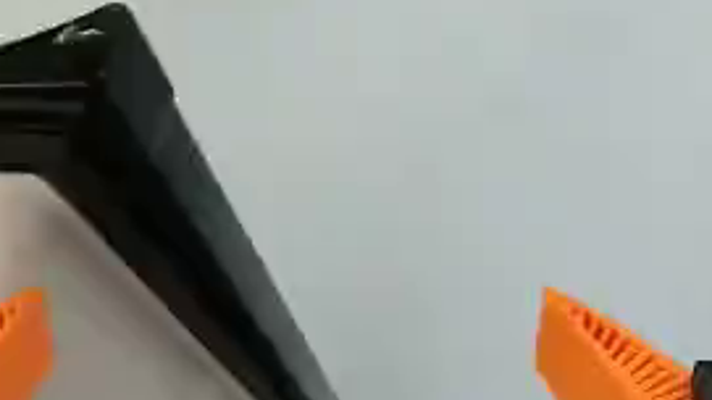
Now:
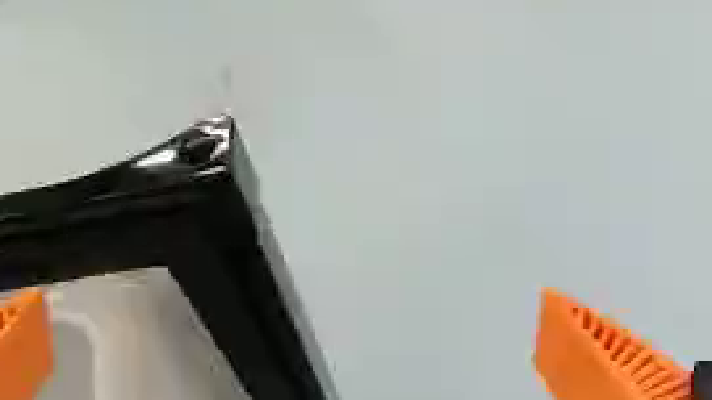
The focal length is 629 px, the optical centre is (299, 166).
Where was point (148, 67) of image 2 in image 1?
out of view
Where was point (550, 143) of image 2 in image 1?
[536, 7]
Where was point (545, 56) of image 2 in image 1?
out of view
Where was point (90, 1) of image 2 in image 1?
out of view
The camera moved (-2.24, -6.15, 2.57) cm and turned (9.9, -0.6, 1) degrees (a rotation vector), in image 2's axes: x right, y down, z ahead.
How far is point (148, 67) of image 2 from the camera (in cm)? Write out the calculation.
In image 1: out of view, so can't triangulate
Estimated depth ≈ 192.9 cm
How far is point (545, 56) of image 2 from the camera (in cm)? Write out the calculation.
In image 1: out of view, so can't triangulate
Estimated depth ≈ 155.3 cm
